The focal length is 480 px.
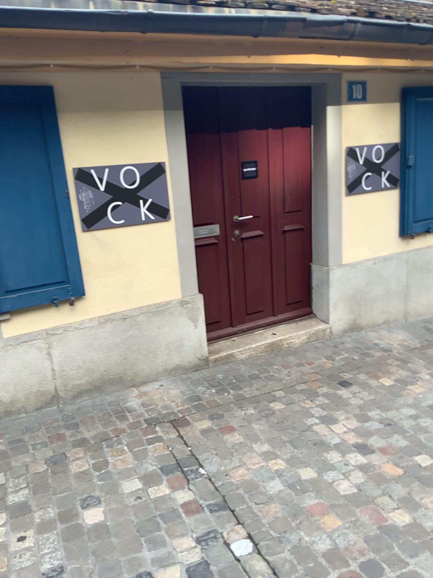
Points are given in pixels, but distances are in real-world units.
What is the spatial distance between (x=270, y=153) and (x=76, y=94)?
1.61 metres

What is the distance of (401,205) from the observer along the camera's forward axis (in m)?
4.29

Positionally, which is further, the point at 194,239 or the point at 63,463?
the point at 194,239

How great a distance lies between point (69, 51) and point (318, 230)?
234cm

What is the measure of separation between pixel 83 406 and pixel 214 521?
133 cm

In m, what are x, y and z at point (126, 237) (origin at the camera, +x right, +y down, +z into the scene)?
(-0.59, -0.30, 3.14)

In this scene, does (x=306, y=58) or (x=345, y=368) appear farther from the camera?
(x=345, y=368)

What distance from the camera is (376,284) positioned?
4.37 metres

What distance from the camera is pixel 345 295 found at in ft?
13.8

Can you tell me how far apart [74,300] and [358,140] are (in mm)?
2627

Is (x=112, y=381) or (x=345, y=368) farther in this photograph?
(x=345, y=368)

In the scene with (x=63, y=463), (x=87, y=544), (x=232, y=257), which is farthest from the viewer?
(x=232, y=257)

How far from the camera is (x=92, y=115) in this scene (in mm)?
2891

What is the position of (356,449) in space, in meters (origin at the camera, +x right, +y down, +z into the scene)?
(0.75, 0.89, 2.56)

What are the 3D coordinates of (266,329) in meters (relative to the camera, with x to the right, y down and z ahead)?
(0.43, 0.40, 4.07)

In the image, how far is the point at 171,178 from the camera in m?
3.23

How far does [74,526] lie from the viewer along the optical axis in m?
2.07

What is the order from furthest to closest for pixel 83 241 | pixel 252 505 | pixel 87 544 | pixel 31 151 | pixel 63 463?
pixel 83 241
pixel 31 151
pixel 63 463
pixel 252 505
pixel 87 544

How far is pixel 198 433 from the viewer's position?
2.74 m

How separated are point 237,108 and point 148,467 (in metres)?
2.59

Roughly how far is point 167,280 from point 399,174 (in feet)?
7.68

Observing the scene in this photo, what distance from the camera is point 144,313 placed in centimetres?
330

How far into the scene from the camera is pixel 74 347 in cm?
309
